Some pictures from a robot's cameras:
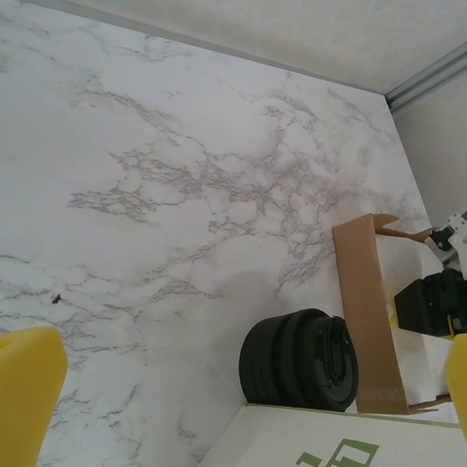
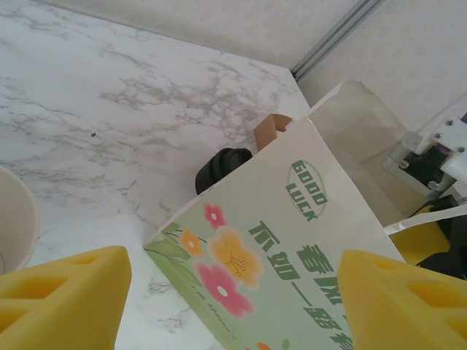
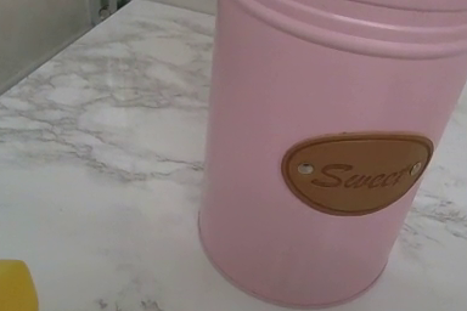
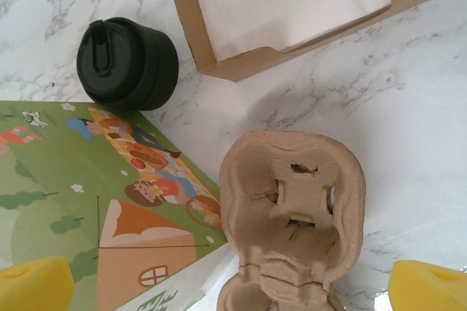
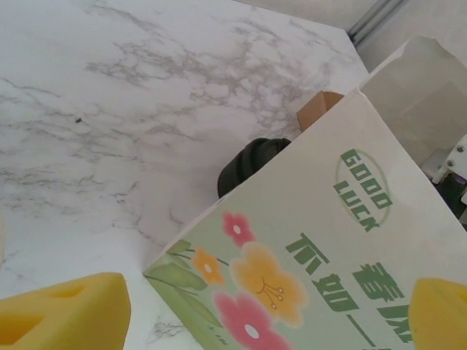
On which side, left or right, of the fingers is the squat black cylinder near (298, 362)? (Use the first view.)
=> right
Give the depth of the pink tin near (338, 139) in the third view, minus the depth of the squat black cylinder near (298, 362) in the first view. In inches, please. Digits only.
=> -4.6
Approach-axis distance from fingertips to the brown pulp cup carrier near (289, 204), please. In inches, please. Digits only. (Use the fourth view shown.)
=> 6.2
